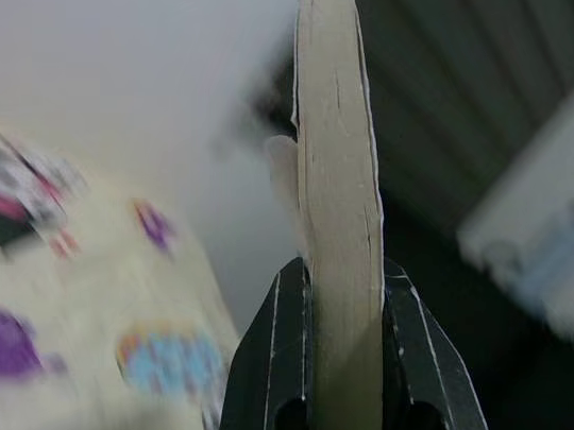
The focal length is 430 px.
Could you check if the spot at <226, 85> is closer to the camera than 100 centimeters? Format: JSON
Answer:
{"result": true}
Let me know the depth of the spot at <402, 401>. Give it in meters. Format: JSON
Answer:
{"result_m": 0.065}
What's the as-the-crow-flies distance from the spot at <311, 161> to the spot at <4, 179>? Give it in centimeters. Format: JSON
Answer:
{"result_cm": 66.2}
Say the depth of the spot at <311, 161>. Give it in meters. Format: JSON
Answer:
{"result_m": 0.096}
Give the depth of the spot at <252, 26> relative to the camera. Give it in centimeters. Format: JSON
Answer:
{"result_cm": 81.3}
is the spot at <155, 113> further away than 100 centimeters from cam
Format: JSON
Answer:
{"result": false}
